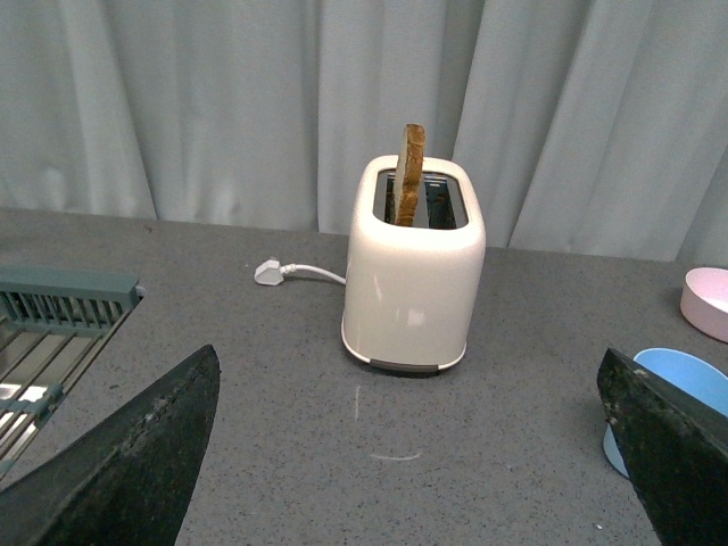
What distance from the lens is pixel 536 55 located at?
1.905 feet

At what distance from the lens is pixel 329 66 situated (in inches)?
23.76

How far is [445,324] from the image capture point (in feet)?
1.456

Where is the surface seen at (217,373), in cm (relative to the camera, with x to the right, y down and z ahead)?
(-3.2, 2.1, 9.9)

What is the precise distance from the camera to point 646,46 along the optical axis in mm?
558

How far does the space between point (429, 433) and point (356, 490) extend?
89 mm

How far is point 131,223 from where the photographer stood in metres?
0.743

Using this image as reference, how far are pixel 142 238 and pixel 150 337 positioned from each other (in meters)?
0.245

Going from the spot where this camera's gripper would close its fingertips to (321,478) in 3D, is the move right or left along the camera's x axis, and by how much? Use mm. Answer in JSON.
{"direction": "left", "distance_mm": 46}

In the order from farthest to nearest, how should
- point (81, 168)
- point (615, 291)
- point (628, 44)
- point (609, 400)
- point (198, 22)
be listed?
point (81, 168), point (615, 291), point (198, 22), point (628, 44), point (609, 400)

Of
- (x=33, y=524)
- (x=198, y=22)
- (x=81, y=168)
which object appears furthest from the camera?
(x=81, y=168)

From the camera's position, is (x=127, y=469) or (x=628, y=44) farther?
(x=628, y=44)

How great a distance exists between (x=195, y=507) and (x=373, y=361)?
208mm

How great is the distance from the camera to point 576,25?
1.833 feet

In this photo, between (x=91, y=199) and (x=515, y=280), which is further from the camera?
(x=91, y=199)

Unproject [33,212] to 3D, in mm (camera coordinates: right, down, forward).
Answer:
(-561, -115, 764)

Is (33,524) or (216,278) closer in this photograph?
(33,524)

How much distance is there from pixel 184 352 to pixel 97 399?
3.71 inches

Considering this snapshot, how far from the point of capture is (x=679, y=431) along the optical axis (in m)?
0.076

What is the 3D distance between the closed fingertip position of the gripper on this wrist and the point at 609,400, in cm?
4.3

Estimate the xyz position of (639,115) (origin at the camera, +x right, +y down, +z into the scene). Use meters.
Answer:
(0.369, -0.219, 0.601)

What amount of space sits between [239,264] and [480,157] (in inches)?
14.80

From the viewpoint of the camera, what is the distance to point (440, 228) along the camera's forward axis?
1.706ft

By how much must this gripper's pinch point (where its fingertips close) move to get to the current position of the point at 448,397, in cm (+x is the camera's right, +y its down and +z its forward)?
(7.6, 10.2, 36.1)

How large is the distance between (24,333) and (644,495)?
703mm

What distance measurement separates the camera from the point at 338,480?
38.1 cm

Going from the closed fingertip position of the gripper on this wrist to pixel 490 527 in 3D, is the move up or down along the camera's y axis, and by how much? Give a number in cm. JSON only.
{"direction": "down", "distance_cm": 17.7}
